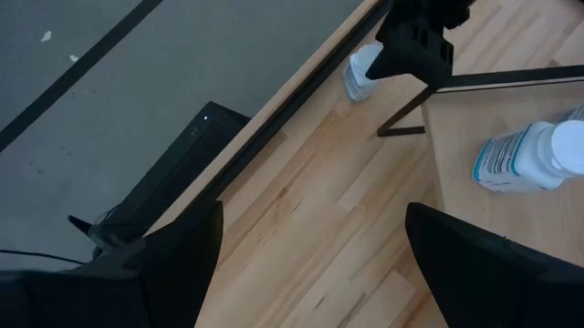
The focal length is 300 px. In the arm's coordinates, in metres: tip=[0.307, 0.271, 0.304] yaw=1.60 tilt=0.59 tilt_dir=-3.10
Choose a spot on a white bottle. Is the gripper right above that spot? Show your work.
White bottle: pixel (532, 158)
Spot straight below the gripper: (304, 233)
Error right in the image ≈ 0.160 m
Error up in the image ≈ 0.048 m
Image right, in the arm's axes = (cos(yaw), sin(yaw)) = (cos(1.60), sin(1.60)) = (-0.029, 1.000)
Image up, in the arm's axes = (-sin(yaw), cos(yaw)) = (-1.000, -0.029)
Move = error right × image right + error up × image up = 0.160 × (-0.029, 1.000) + 0.048 × (-1.000, -0.029) = (-0.053, 0.159) m
New position = tip + move = (0.307, 0.271) + (-0.053, 0.159) = (0.254, 0.430) m
Distance to move = √((-0.053)² + 0.159²) = 0.168 m
Lined up (within 0.02 m)? 0.168 ≥ 0.02, so no
